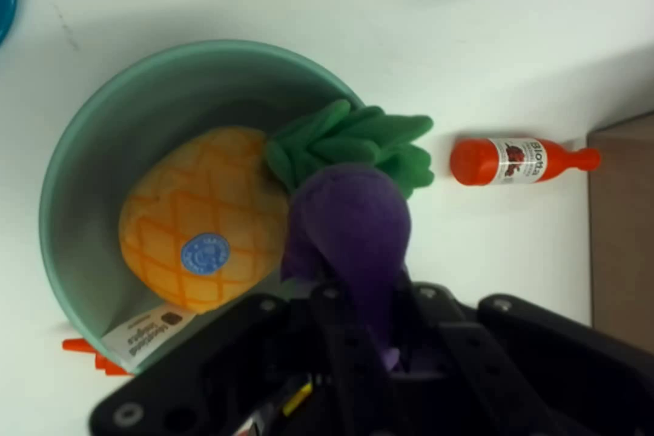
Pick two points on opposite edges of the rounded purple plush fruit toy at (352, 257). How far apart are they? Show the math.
Actual size ≈ 4.2 cm
Edges: (285, 248), (404, 264)
Size in the image = sqrt((404 - 285)^2 + (264 - 248)^2) = 120 px
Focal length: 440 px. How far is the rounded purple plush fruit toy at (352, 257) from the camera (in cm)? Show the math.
Depth = focal length * actual size / size in the image = 440 * 4.2 / 120 = 15.4 cm
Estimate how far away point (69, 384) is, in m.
0.295
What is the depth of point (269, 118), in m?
0.236
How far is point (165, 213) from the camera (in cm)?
19.4
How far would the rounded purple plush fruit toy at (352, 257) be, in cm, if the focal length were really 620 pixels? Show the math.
Depth = focal length * actual size / size in the image = 620 * 4.2 / 120 = 21.7 cm
